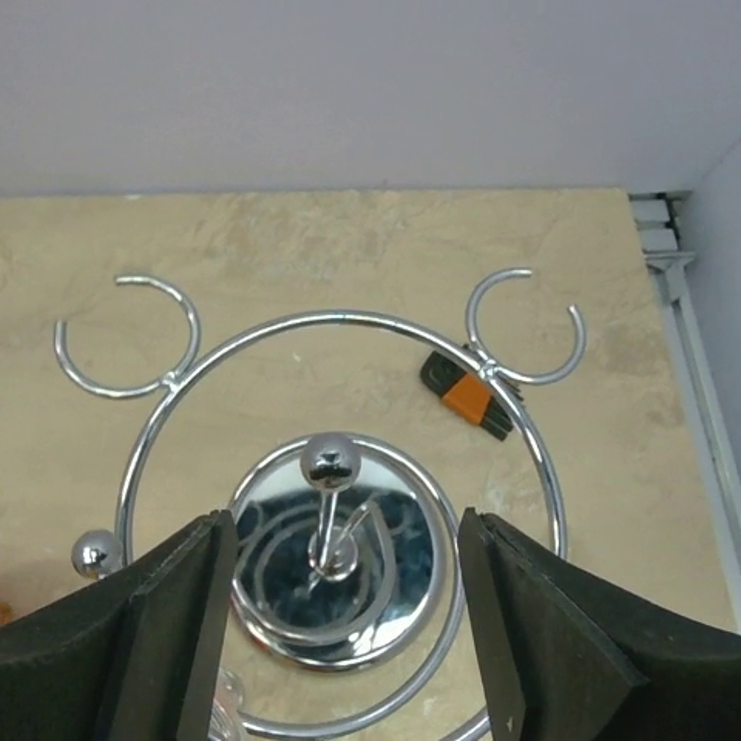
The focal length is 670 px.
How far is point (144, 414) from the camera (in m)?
0.463
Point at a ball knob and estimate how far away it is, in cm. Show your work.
Location: (98, 548)
Endpoints: (71, 554), (122, 554)
Span in pixels = 122 − 71 = 51 px
True span ≈ 1.4 cm
Distance = focal length × true span ÷ span in pixels = 670 × 1.4 ÷ 51 = 18.4 cm
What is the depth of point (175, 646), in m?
0.093
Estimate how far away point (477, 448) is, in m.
0.477
